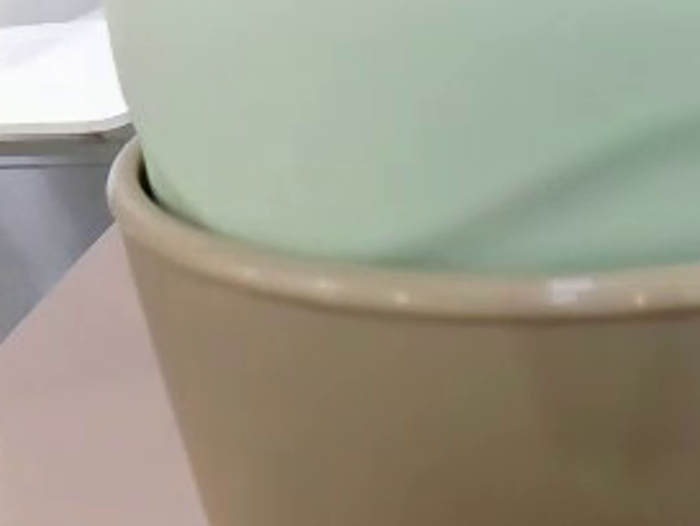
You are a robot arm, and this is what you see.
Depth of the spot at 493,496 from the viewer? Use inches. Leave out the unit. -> 3
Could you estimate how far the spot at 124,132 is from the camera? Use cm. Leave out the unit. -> 110
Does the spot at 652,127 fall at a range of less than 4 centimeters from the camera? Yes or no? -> no
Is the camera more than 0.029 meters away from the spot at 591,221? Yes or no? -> yes
